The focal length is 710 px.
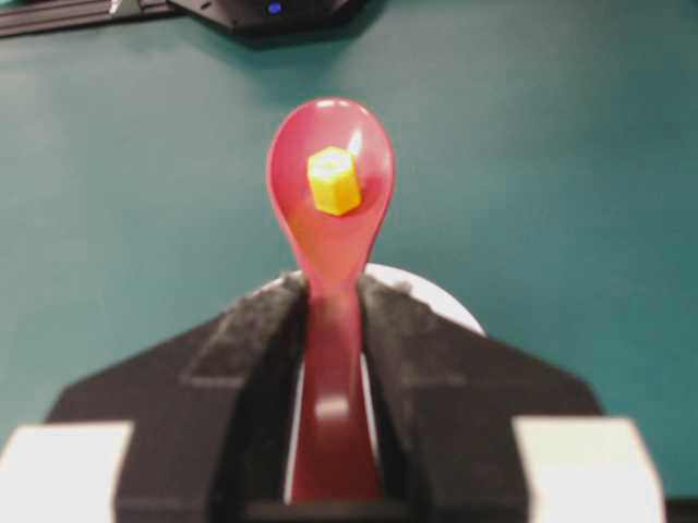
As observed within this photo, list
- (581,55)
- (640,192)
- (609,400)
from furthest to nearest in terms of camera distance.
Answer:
(581,55)
(640,192)
(609,400)

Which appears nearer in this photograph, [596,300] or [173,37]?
[596,300]

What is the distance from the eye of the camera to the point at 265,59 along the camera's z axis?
0.593 metres

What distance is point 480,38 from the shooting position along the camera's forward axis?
58.3 cm

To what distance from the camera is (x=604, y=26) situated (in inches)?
22.78

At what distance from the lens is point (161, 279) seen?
47.1 cm

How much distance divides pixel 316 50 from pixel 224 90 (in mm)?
85

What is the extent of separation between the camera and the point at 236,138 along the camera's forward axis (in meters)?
0.544

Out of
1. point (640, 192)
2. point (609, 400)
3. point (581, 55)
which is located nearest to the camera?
point (609, 400)

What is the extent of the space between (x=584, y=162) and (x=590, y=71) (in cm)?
9.8

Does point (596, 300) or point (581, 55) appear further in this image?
point (581, 55)

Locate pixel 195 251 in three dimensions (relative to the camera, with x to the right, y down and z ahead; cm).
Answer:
(-10.1, -1.4, 48.3)

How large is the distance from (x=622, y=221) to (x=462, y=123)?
0.138 m

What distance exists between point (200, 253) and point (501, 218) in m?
0.204

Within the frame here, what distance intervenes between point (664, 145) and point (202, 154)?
0.336 m

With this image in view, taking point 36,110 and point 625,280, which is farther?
point 36,110

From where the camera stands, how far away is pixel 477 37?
584 millimetres

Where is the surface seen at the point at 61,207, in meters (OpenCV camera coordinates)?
(-0.207, -0.047, 0.519)

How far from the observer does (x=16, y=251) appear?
0.498 m

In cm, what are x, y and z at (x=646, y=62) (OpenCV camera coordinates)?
(23.4, -16.3, 54.9)

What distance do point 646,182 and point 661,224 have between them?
3.7cm

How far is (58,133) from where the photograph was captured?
1.854ft

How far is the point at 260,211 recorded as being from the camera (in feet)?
1.636
